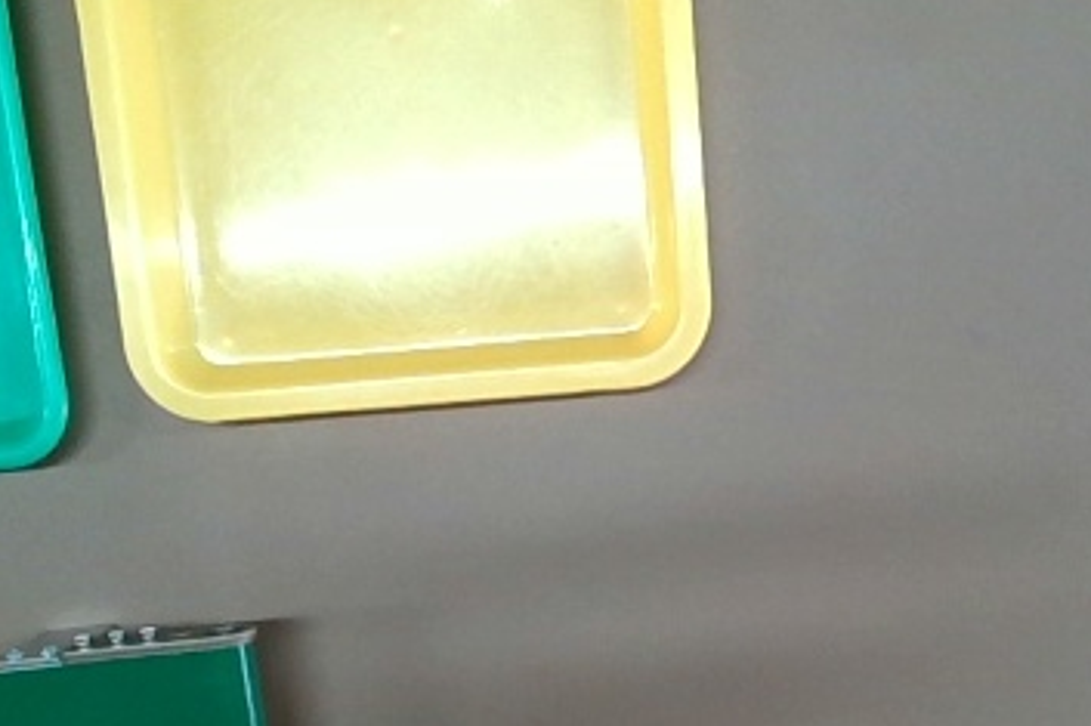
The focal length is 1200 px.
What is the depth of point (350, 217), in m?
0.554
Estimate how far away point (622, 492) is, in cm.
57.7
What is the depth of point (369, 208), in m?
0.553
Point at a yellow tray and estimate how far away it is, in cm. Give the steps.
Pixel: (387, 23)
Edges: (92, 110), (694, 69)
Size in pixels = √((694 − 92)² + (110 − 69)²) = 603 px
Physical size ≈ 26.3 cm
Depth = focal length × physical size ÷ size in pixels = 1200 × 26.3 ÷ 603 = 52.3 cm
